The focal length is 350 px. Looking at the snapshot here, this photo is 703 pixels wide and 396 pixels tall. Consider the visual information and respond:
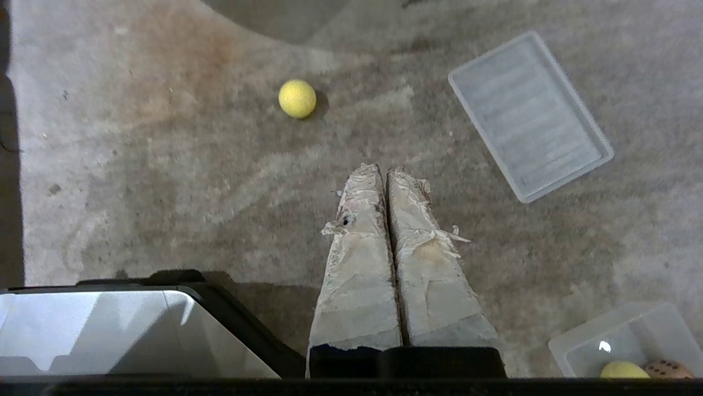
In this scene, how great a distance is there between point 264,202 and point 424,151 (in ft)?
1.004

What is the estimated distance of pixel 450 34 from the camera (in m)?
0.657

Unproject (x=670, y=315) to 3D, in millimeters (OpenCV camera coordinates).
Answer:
(470, 170, 513)

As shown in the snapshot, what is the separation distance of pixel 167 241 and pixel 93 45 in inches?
17.26

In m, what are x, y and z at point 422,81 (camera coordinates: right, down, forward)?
(0.130, -0.220, 0.650)

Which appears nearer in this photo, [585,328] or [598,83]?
[585,328]

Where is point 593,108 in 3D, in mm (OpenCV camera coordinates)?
(431, -163, 622)

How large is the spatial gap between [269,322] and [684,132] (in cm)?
79.8

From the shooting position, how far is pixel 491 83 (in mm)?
638

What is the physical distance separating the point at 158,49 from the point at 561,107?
78.0cm

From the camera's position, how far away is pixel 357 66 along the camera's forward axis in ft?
2.179

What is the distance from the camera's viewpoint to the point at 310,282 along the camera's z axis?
2.056 ft

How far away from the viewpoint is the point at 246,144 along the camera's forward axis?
66.5cm

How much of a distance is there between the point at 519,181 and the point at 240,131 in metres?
0.519

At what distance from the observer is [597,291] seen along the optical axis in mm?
585

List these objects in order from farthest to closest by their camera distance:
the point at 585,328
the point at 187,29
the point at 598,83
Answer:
the point at 187,29 > the point at 598,83 > the point at 585,328

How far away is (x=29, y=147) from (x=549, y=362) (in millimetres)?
1051

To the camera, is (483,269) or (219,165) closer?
(483,269)

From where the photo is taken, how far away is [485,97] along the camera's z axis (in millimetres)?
637

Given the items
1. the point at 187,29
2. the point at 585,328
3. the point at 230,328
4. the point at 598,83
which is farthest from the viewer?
the point at 187,29

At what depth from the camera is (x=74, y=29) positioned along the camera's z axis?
725 millimetres

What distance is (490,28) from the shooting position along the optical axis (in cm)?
65.2

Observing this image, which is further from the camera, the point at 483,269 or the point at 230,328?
the point at 483,269
